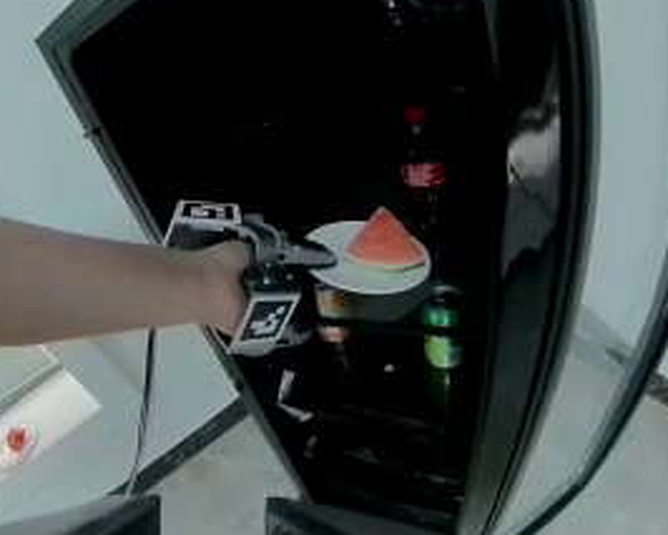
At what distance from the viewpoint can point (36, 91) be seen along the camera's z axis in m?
0.532

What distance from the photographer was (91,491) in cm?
80.2

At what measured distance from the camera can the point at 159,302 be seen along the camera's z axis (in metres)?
0.257

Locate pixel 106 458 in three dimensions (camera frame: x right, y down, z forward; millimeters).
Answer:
(-594, 517, 815)

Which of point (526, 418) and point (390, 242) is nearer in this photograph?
point (526, 418)

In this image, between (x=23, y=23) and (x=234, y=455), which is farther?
(x=234, y=455)

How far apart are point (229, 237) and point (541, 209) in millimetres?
248

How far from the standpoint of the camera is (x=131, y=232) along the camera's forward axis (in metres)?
0.731

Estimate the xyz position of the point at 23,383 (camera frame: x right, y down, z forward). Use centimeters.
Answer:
(-86.5, 31.7, 80.4)

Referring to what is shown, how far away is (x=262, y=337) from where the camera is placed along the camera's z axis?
320 millimetres

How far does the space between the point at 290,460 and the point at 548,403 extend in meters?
0.547

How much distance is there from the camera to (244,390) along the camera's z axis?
0.545 metres

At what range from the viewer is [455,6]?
220mm

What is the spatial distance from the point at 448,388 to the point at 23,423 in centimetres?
106.9

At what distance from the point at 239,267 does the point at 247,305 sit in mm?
37

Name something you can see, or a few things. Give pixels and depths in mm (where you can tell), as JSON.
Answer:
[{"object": "open black fridge", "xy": [249, 61]}, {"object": "plate", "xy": [372, 280], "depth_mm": 446}]

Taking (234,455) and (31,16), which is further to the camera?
(234,455)

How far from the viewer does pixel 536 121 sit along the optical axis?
168 millimetres
